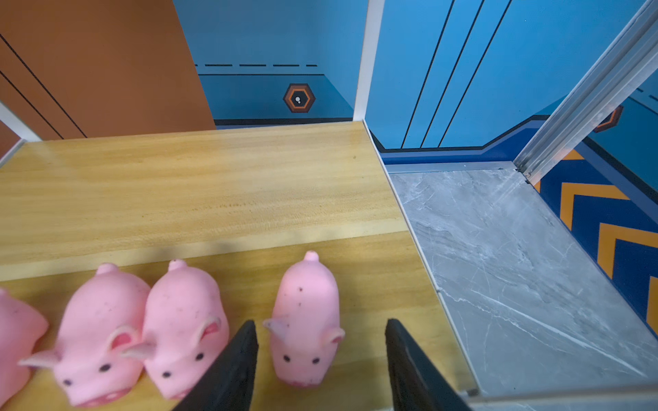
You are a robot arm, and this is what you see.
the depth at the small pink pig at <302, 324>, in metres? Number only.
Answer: 0.094
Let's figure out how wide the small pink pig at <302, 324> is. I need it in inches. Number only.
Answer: 1.3
